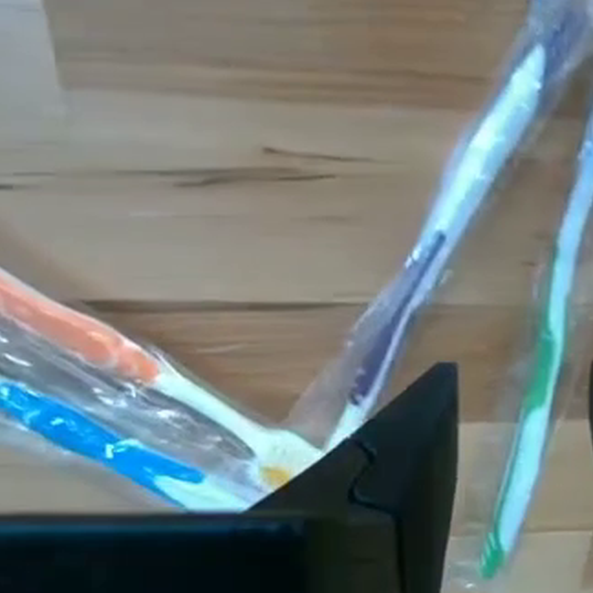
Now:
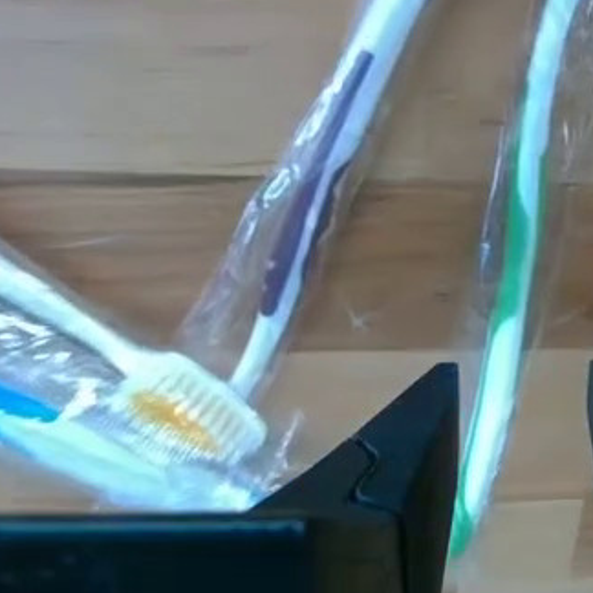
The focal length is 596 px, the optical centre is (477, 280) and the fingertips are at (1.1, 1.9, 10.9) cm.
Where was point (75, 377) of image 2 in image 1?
[216, 451]
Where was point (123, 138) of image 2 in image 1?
[255, 280]
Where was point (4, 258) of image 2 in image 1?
[163, 363]
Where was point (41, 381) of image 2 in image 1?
[193, 454]
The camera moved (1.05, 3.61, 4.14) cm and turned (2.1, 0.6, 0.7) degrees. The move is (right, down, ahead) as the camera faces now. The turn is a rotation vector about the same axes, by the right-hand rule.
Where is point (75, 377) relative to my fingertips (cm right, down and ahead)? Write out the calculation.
Match in image 1: (216, 451)
Lens distortion: small
With the camera's turn undone = (216, 451) rotated by (-2.1, -0.6, -0.7) degrees = (208, 479)
Disparity in x = 208 − 75 = 133 px
Pixels from centre = 208 − 477 = -269 px
Depth = (focal length × move right − pixels from centre × move ahead) / disparity = (596 × 1.05 − (-269) × 4.14) / 133 = (625.8 − (-1113.66)) / 133 = 1739.46 / 133 = 13.1 cm
Right of the camera = (x − centre x) × depth / focal length = (75 − 477) × 13.1 / 596 = -8.8 cm
Down from the camera = (y − centre y) × depth / focal length = (377 − 280) × 13.1 / 596 = 2.1 cm
From the fingertips = (right, down, depth) − fingertips = (-8.8, 2.1, 13.1) − (1.1, 1.9, 10.9) = (-9.9, 0.2, 2.2) cm
Would closing now pinch that exact spot? no
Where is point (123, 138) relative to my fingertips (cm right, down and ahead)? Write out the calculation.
Match in image 1: (255, 280)
Lens distortion: small
With the camera's turn undone = (255, 280) rotated by (-2.1, -0.6, -0.7) degrees = (248, 305)
Disparity in y = 305 − 138 = 167 px
Pixels from centre = 305 − 280 = 25 px
Depth = (focal length × move down − pixels from centre × move ahead) / disparity = (596 × 3.61 − 25 × 4.14) / 167 = (2151.56 − 103.5) / 167 = 2048.06 / 167 = 12.3 cm
Right of the camera = (x − centre x) × depth / focal length = (123 − 477) × 12.3 / 596 = -7.3 cm
Down from the camera = (y − centre y) × depth / focal length = (138 − 280) × 12.3 / 596 = -2.9 cm
From the fingertips = (right, down, depth) − fingertips = (-7.3, -2.9, 12.3) − (1.1, 1.9, 10.9) = (-8.4, -4.8, 1.4) cm
Would closing now pinch that exact spot? no
